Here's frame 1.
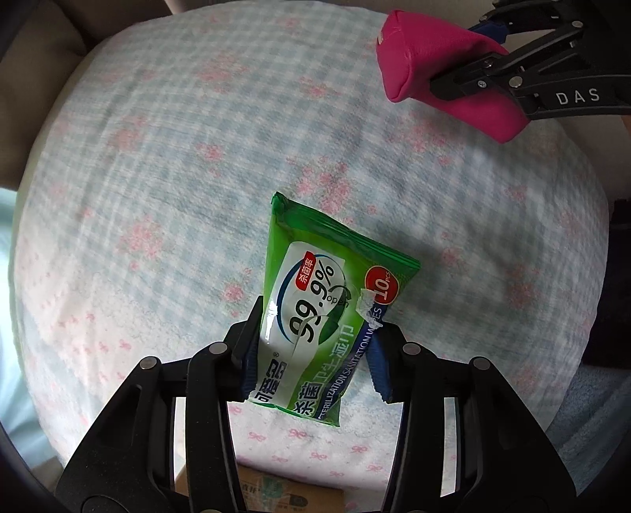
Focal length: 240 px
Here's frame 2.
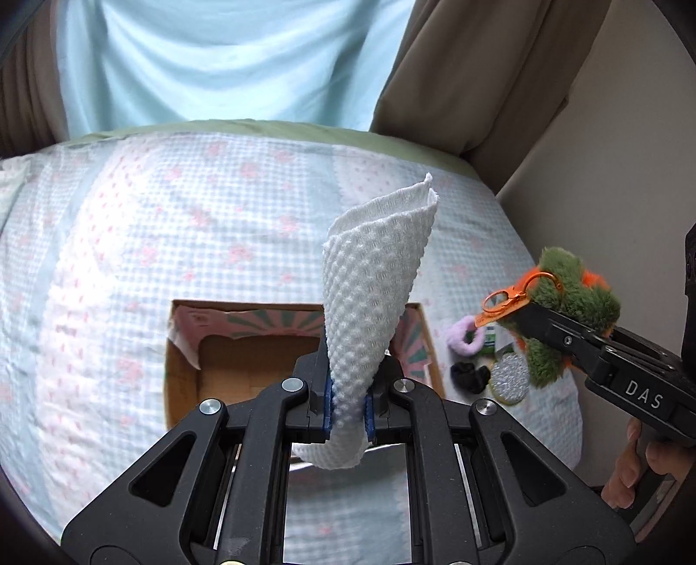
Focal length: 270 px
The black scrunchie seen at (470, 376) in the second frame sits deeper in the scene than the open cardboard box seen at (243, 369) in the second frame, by 59 mm.
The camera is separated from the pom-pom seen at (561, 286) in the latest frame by 113 mm.
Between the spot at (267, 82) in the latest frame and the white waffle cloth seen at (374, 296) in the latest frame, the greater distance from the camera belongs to the spot at (267, 82) in the latest frame.
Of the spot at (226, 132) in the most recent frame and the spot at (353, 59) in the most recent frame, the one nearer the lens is the spot at (226, 132) in the most recent frame.
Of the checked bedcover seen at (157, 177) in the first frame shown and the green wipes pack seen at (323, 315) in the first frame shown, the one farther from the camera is the checked bedcover.
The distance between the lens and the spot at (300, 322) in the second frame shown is 333 mm.
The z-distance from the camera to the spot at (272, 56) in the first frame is 185 mm.
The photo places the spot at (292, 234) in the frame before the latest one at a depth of 95 mm.
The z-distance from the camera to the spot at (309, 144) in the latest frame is 615 mm.
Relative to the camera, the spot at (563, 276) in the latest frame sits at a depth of 114 mm.
